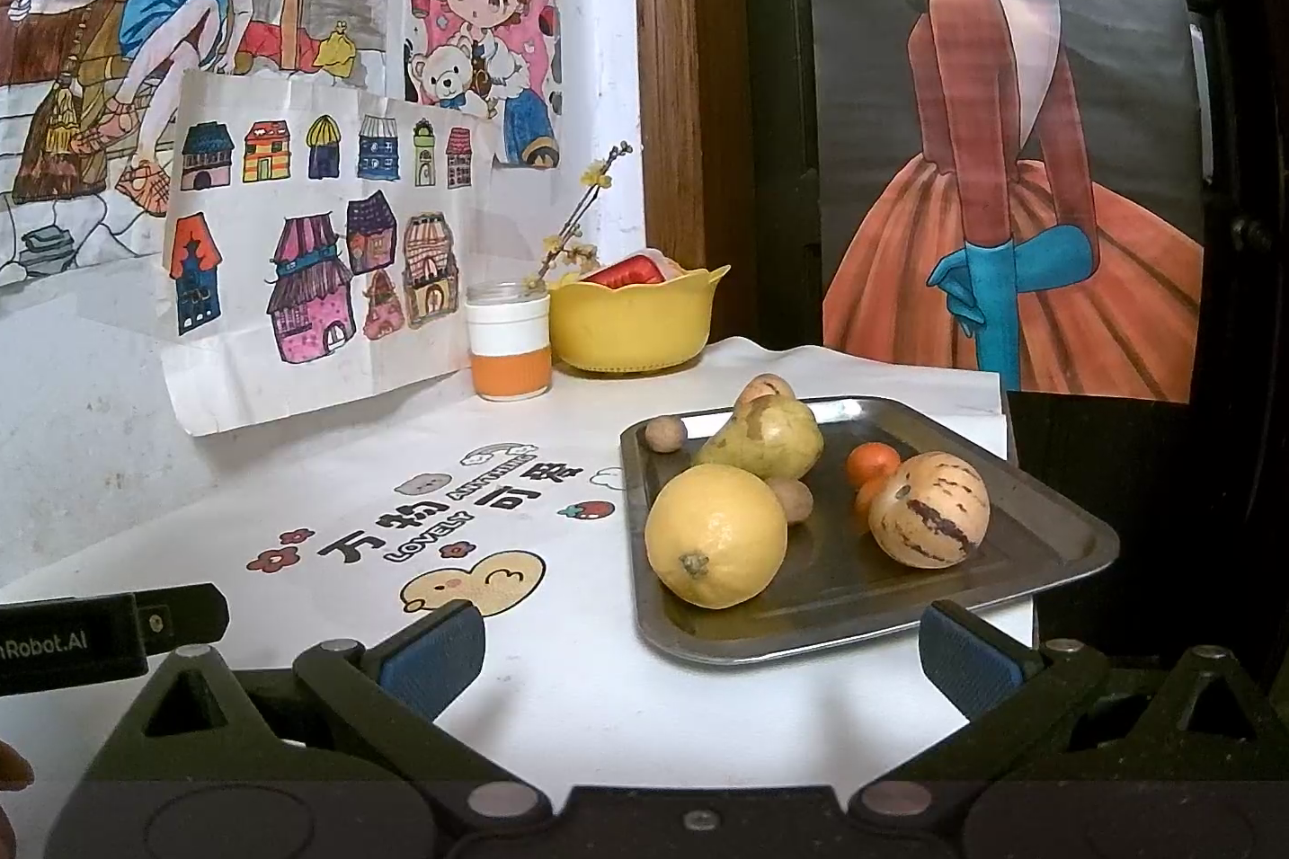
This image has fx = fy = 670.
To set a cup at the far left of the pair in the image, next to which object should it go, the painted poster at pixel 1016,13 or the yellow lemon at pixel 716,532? the yellow lemon
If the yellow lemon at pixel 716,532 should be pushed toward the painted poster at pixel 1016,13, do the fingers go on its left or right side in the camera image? left
